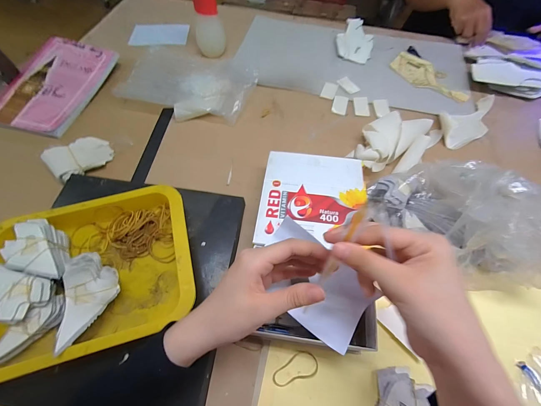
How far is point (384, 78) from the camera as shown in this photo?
1.933 feet

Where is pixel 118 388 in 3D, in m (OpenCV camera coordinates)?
(-0.167, 0.204, 0.271)

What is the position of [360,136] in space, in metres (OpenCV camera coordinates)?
(0.176, -0.129, 0.483)

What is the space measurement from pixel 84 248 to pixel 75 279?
0.308 ft

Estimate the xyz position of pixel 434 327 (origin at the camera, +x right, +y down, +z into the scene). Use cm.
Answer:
(11.4, 8.6, 17.1)

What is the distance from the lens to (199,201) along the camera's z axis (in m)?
0.40

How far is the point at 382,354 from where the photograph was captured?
0.32 metres

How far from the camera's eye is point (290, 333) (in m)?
0.32

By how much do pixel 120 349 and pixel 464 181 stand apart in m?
0.47

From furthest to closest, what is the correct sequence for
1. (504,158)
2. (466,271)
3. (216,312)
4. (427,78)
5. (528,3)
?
(528,3) > (427,78) > (504,158) > (466,271) > (216,312)

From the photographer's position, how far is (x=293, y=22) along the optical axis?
698 millimetres

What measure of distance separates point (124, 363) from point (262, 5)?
7.876ft

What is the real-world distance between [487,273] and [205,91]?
581 millimetres

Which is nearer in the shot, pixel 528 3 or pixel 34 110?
pixel 34 110

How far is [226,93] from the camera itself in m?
0.52

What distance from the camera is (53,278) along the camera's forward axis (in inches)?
11.56

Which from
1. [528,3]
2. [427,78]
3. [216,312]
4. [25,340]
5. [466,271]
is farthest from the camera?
[528,3]

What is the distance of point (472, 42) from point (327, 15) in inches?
63.11

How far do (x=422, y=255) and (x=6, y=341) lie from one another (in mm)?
444

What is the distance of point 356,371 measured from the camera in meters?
0.31

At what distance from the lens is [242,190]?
1.459 feet

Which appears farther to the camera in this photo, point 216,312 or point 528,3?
point 528,3

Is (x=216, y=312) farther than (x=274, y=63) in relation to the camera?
No
